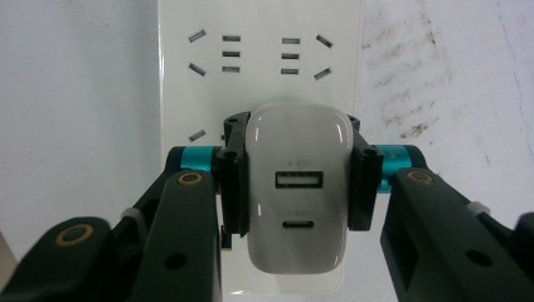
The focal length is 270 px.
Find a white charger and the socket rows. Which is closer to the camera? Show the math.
White charger: at (299, 191), depth ~ 8.9 cm
Socket rows: at (232, 54), depth ~ 11.6 cm
Compare the depths: 8.9 < 11.6
Closer: white charger
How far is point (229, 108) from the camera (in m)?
0.12
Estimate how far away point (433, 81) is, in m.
0.15
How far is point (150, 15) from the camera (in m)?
0.14
